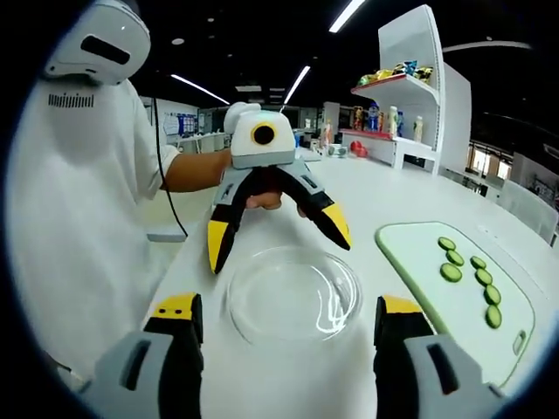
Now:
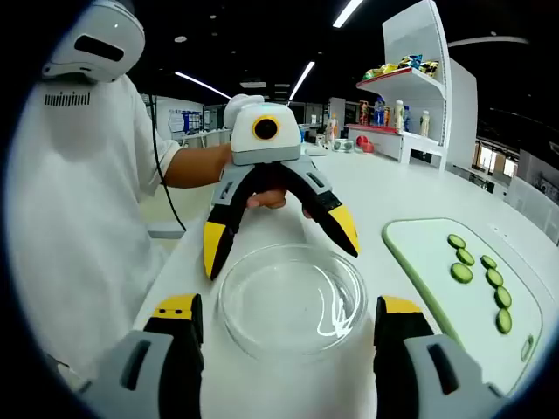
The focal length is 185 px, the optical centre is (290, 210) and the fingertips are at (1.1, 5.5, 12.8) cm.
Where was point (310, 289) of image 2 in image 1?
[309, 288]
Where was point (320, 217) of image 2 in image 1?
[314, 215]
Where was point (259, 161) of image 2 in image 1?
[257, 164]
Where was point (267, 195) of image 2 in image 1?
[264, 197]
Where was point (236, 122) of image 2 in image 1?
[236, 128]
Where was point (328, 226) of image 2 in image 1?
[322, 223]
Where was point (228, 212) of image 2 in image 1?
[229, 211]
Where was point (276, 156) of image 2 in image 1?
[272, 160]
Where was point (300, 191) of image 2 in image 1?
[295, 192]
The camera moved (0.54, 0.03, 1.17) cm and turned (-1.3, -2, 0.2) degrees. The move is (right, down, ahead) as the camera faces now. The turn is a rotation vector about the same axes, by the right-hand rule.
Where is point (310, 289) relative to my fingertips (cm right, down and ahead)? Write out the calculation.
In image 1: (309, 288)
Lens distortion: small
Without the rotation = (309, 288) rotated by (1.3, 2, -0.2) degrees = (316, 283)
Parallax in x = 316 - 310 = 6 px, too small to triangulate
Estimated depth ≈ 14.4 cm
Right of the camera ≈ 1.7 cm
Down from the camera ≈ 6.6 cm
From the fingertips = (right, down, depth) - fingertips = (1.7, 6.6, 14.4) - (1.1, 5.5, 12.8) = (0.6, 1.1, 1.6) cm
Between the fingers? no
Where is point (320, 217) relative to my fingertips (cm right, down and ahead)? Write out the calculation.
In image 1: (314, 215)
Lens distortion: small
Without the rotation = (314, 215) rotated by (1.3, 2, -0.2) degrees = (321, 211)
Parallax in y = 211 - 217 = -6 px, too small to triangulate
Estimated depth ≈ 17.8 cm
Right of the camera = (x - centre x) · depth / focal length = (320 - 290) · 17.8 / 185 = 2.9 cm
Down from the camera = (y - centre y) · depth / focal length = (217 - 210) · 17.8 / 185 = 0.7 cm
From the fingertips = (right, down, depth) - fingertips = (2.9, 0.7, 17.8) - (1.1, 5.5, 12.8) = (1.8, -4.8, 5.0) cm
Between the fingers? no
